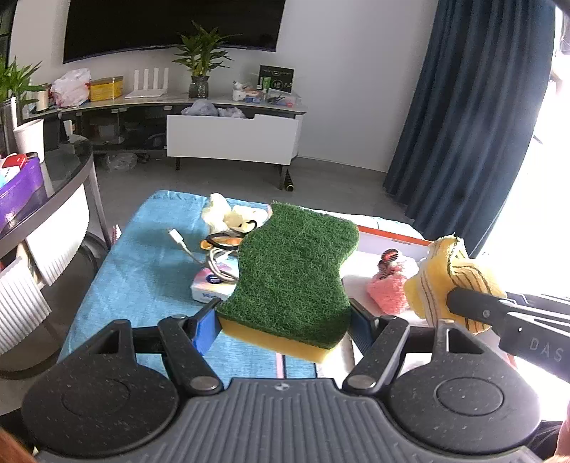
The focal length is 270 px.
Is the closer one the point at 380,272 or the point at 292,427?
the point at 292,427

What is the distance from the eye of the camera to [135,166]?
138.7 cm

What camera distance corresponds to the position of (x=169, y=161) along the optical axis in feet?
4.864

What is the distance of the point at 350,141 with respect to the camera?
1.641 m

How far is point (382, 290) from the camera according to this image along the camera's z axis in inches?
12.48

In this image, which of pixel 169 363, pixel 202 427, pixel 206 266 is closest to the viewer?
pixel 202 427

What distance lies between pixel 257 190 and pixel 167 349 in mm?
1350

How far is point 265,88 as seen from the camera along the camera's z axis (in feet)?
4.253

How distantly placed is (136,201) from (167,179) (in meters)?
0.253

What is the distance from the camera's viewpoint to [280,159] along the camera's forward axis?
1229 mm

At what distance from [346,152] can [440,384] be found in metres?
1.813

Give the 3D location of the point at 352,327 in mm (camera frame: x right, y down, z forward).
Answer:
(33, 40, 121)

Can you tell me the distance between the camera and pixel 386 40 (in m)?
1.178

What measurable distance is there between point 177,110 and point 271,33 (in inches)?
26.76

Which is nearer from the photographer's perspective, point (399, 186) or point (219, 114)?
point (219, 114)

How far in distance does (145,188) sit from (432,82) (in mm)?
1717

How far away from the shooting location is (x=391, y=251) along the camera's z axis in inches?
13.62

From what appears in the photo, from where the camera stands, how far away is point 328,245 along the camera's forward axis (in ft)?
0.532

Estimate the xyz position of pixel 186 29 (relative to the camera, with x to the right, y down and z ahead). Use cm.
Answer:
(-52.6, -116.5, 101.3)

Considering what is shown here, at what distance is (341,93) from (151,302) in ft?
5.235

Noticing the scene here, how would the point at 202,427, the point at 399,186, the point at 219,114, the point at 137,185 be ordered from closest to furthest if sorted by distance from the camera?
1. the point at 202,427
2. the point at 219,114
3. the point at 137,185
4. the point at 399,186

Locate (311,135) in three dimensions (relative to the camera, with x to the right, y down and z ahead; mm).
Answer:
(176, -701, 1607)

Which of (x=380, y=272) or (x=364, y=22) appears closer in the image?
(x=380, y=272)
